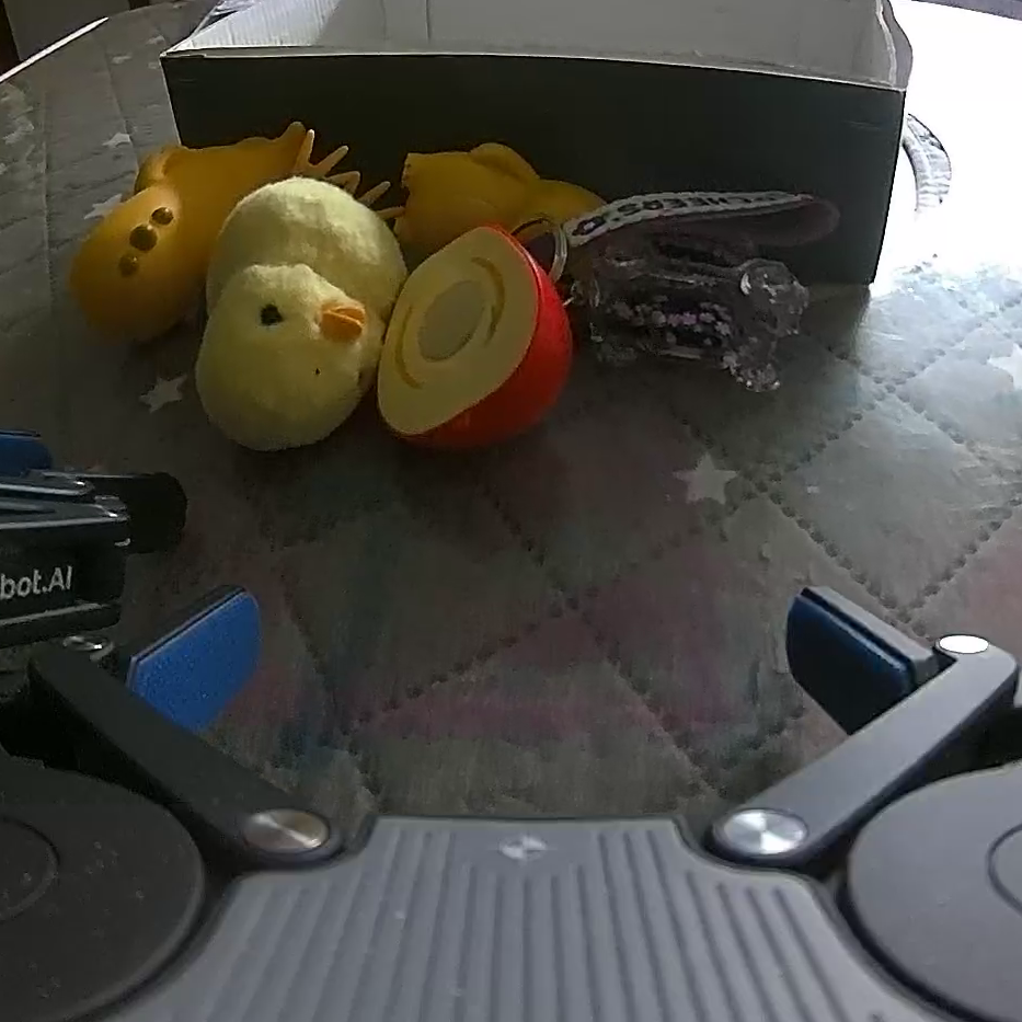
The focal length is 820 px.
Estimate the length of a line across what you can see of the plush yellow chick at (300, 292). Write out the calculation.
Physical span ≈ 7.3 cm
Edge pixels: (253, 448), (333, 186)
Span in pixels = √((333 - 253)² + (448 - 186)²) = 274 px
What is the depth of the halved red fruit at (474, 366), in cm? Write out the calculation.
Physical span ≈ 5.4 cm
Edge pixels: (454, 447), (507, 233)
Span in pixels = √((507 - 454)² + (447 - 233)²) = 220 px
Depth = focal length × physical span / span in pixels = 820 × 5.4 / 220 = 20.1 cm
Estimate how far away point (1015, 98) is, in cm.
40.4
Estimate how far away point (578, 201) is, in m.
0.246
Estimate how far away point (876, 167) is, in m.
0.229
